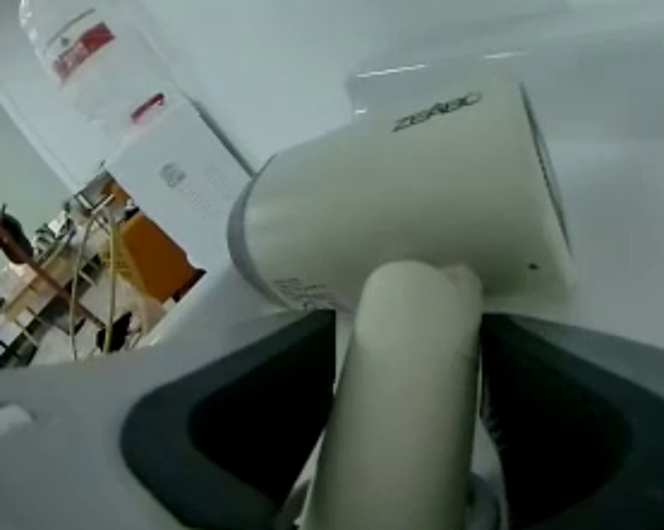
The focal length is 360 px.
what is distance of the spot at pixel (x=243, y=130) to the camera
73cm, roughly.
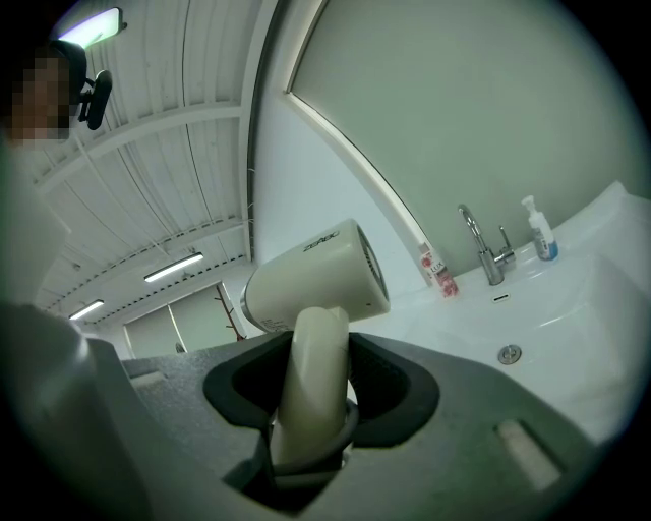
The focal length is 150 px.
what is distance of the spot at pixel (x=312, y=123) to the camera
76cm, roughly.
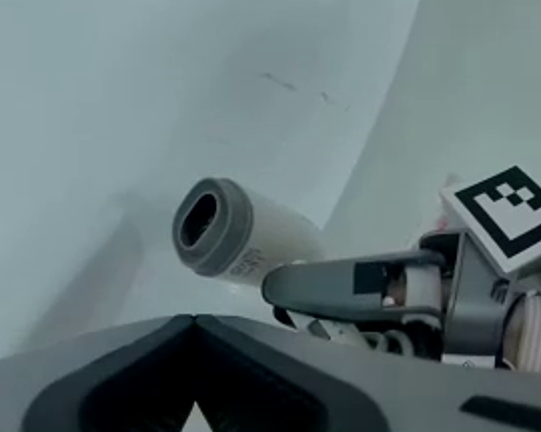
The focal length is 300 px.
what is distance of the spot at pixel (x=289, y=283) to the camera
20cm, roughly.
